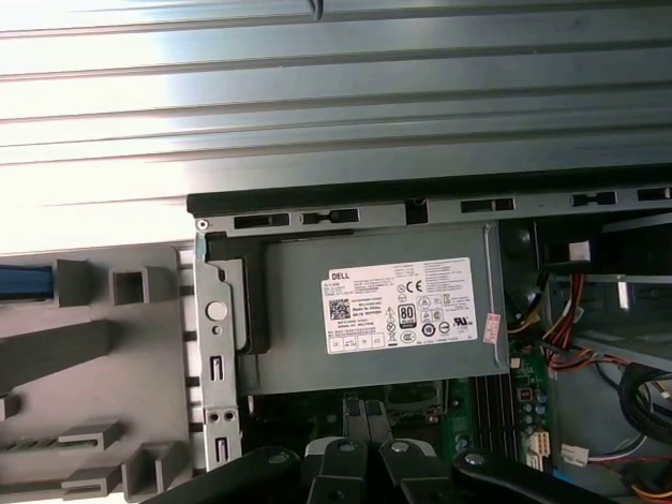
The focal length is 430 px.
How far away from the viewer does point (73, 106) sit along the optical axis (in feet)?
1.234

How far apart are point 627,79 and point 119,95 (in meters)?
0.467

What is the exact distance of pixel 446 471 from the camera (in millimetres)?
98

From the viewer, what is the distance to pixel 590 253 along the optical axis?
22.4cm

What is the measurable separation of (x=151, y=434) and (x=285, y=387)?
216mm

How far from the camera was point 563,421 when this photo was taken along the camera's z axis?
36.9 centimetres

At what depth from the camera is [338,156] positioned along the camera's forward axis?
381 millimetres

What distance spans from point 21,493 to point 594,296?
51.3cm

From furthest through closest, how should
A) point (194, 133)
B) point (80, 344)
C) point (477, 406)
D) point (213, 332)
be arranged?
1. point (194, 133)
2. point (477, 406)
3. point (80, 344)
4. point (213, 332)

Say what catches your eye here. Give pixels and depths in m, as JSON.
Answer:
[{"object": "grey holder", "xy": [96, 350], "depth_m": 0.343}, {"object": "disk", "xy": [17, 281], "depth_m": 0.289}]

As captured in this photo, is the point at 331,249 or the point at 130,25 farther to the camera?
the point at 130,25

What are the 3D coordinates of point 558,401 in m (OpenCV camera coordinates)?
(0.196, 0.132, 0.369)

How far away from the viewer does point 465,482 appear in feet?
0.317

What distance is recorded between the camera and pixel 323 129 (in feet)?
1.254

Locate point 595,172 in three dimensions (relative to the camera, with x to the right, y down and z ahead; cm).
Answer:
(13.1, -4.0, 21.4)

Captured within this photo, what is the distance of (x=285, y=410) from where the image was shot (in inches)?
13.80

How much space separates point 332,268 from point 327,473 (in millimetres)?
128

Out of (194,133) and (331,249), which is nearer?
(331,249)
